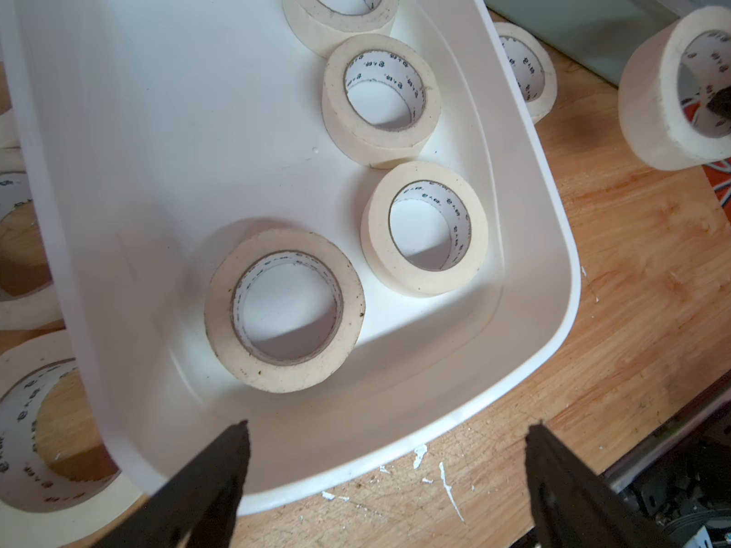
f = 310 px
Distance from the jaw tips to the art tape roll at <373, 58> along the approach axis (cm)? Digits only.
29.0

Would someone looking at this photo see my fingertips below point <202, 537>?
no

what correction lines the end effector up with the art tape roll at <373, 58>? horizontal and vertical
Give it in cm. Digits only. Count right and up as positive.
(-0.9, +12.1)

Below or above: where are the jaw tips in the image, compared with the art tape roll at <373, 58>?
below

